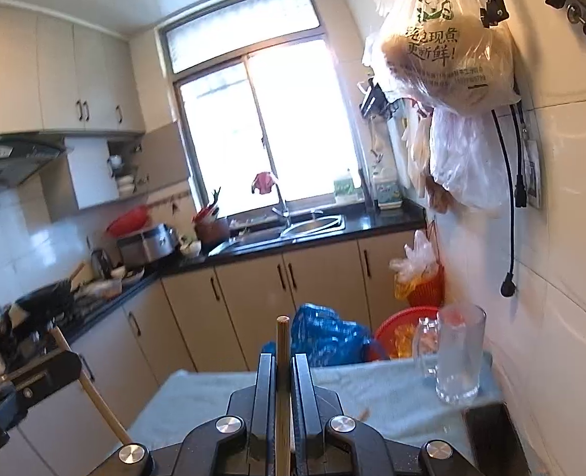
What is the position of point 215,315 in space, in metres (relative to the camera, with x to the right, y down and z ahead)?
(-0.425, 0.421, 1.630)

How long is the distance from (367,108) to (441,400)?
1472 millimetres

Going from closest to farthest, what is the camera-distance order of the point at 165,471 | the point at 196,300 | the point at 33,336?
the point at 165,471
the point at 33,336
the point at 196,300

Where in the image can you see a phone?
(496, 438)

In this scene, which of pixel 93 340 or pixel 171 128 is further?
pixel 171 128

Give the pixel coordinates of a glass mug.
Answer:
(457, 357)

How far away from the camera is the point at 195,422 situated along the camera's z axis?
490 millimetres

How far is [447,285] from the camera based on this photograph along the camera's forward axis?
1120mm

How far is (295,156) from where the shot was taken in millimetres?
2014

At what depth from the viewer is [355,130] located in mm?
1861

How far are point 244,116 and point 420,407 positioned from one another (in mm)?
2024

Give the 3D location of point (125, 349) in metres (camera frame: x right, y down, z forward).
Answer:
(-0.781, 0.498, 1.230)

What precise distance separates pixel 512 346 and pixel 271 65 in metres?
2.067

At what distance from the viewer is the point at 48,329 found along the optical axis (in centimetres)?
95.2

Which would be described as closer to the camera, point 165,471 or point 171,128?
point 165,471

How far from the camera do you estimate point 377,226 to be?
141.7 cm

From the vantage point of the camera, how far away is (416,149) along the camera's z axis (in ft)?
2.822

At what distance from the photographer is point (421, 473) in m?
0.055

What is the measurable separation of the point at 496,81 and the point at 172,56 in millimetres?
2330
